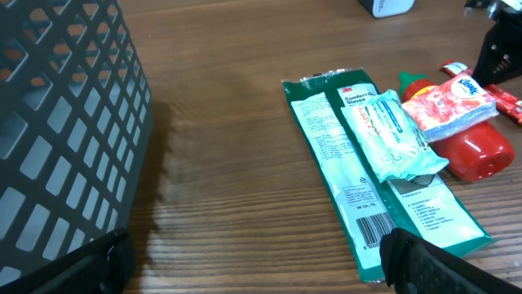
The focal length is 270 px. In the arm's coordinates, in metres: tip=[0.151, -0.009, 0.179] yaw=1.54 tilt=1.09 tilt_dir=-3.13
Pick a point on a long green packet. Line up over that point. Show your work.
Long green packet: pixel (416, 205)
Where the gripper would land: below the picture
Offset right in the picture ≈ 0.154 m
Offset up in the picture ≈ 0.089 m
Picture right, in the arm's axes = (cos(yaw), sin(yaw)) = (cos(1.54), sin(1.54)) = (0.031, 1.000)
Picture up, in the arm's axes = (-sin(yaw), cos(yaw)) = (-1.000, 0.031)
Move = offset right × picture right + offset up × picture up = 0.154 × (0.031, 1.000) + 0.089 × (-1.000, 0.031) = (-0.084, 0.157) m
Goal = tip + move = (0.151, -0.009) + (-0.084, 0.157) = (0.067, 0.148) m
Length of the move = √((-0.084)² + 0.157²) = 0.178 m
Lined up before moving (within 0.02 m)? 0.178 ≥ 0.02, so no
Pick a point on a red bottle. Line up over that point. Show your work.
Red bottle: pixel (477, 149)
Where the gripper would land: below the picture
Offset right in the picture ≈ 0.216 m
Offset up in the picture ≈ 0.132 m
Picture right, in the arm's axes = (cos(yaw), sin(yaw)) = (cos(1.54), sin(1.54)) = (0.031, 1.000)
Picture up, in the arm's axes = (-sin(yaw), cos(yaw)) = (-1.000, 0.031)
Move = offset right × picture right + offset up × picture up = 0.216 × (0.031, 1.000) + 0.132 × (-1.000, 0.031) = (-0.125, 0.220) m
Goal = tip + move = (0.151, -0.009) + (-0.125, 0.220) = (0.026, 0.211) m
Length of the move = √((-0.125)² + 0.220²) = 0.253 m
Lined up before moving (within 0.02 m)? 0.253 ≥ 0.02, so no
